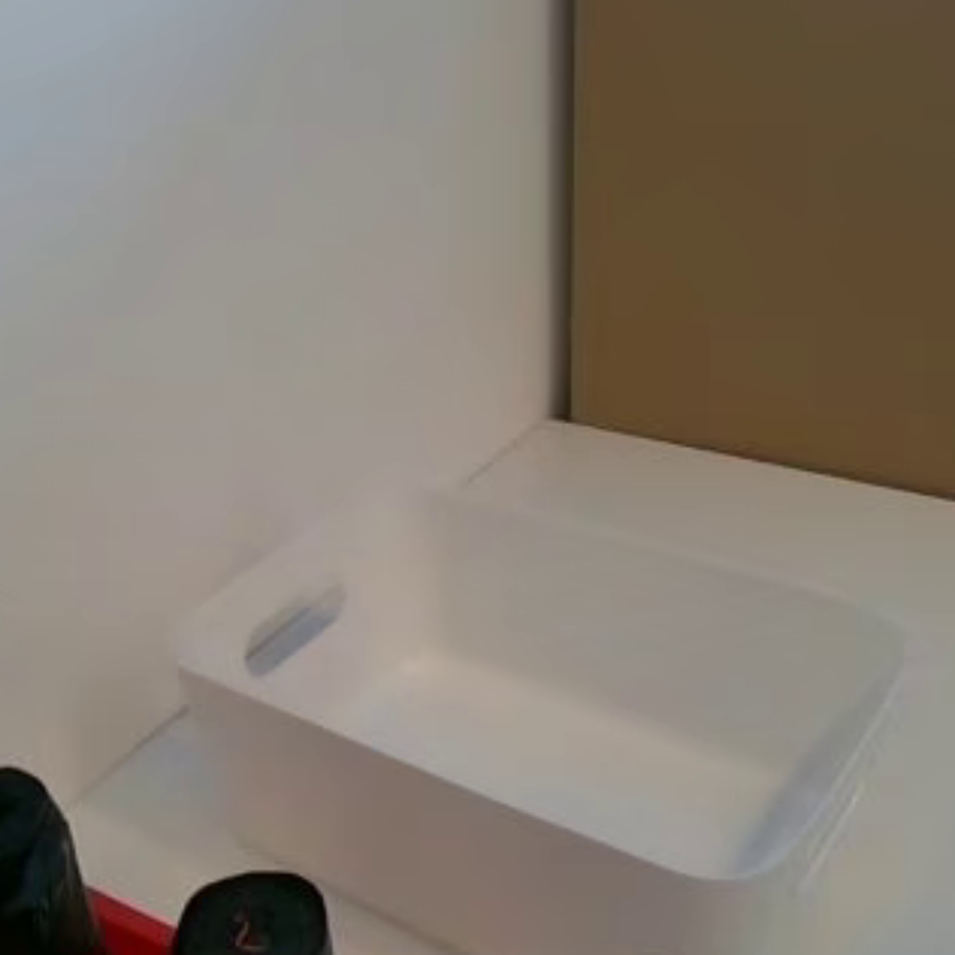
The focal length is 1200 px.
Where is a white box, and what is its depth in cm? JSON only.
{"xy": [563, 744], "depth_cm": 64.1}
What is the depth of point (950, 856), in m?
0.567
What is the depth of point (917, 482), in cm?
85.1
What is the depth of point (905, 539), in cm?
80.5
